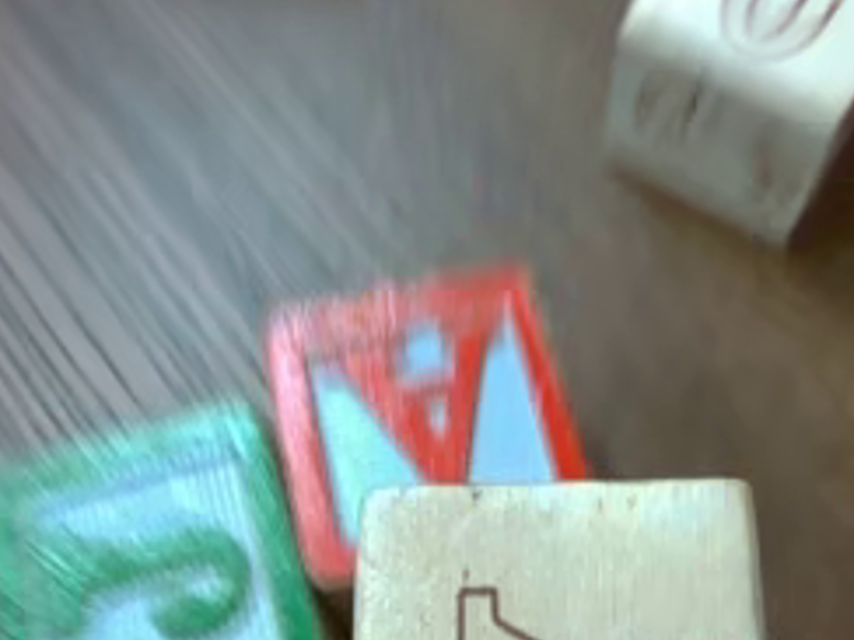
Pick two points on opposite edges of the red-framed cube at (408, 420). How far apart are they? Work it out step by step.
True size ~ 3.0 cm
Edges: (284, 459), (554, 375)
Size in pixels = sqrt((554 - 284)**2 + (459 - 375)**2) = 283 px
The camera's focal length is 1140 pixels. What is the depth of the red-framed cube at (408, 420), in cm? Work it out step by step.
Depth = focal length * true size / size in pixels = 1140 * 3.0 / 283 = 12.1 cm
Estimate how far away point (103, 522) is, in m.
0.113
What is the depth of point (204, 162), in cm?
16.3
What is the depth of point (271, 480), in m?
0.116
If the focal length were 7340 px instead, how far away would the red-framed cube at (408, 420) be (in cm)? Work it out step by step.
Depth = focal length * true size / size in pixels = 7340 * 3.0 / 283 = 77.8 cm
